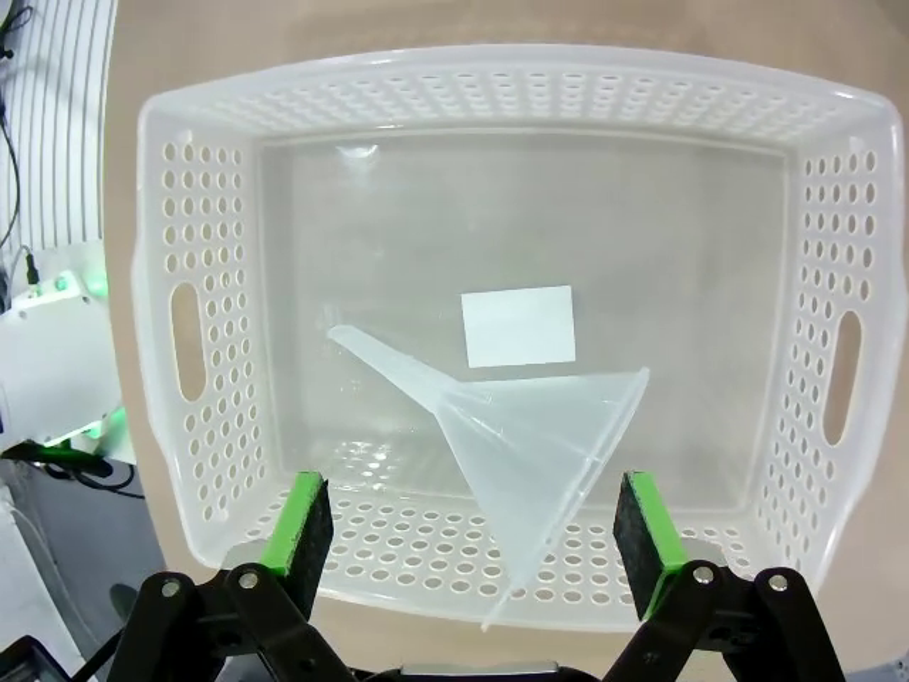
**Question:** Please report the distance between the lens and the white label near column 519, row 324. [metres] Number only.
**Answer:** 0.236

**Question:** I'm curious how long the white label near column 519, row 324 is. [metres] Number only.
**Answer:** 0.051

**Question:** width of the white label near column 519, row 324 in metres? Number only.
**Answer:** 0.035

